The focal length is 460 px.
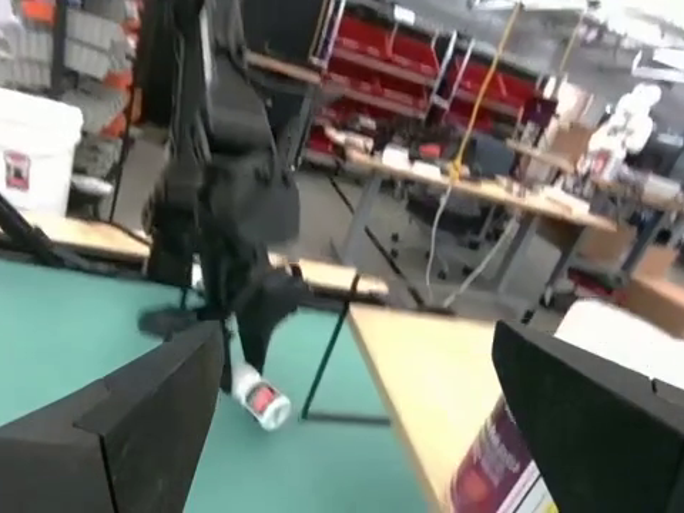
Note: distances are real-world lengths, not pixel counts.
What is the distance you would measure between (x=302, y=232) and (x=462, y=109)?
2363mm

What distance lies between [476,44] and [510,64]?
0.397 metres

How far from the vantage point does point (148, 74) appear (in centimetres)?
371.7

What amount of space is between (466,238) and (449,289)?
1.522ft

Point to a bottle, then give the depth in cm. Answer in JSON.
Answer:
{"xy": [510, 456], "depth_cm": 21.4}

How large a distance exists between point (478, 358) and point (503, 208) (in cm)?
343.4

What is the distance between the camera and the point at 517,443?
0.695 feet

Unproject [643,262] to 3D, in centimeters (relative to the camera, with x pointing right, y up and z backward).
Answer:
(233.7, -5.1, -372.8)

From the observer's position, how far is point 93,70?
225.6 centimetres

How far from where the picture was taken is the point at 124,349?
1.570ft

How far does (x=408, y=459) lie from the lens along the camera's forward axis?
0.289 m

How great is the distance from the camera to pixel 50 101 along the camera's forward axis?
2.043m

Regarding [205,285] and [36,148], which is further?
[36,148]

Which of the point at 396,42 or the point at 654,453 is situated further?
the point at 396,42

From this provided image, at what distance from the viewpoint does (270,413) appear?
42.5 centimetres

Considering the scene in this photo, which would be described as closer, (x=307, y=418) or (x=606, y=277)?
(x=307, y=418)

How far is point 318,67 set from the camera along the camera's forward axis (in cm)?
415.4

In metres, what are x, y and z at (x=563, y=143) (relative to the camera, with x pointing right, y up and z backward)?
(1.711, 0.877, -3.692)
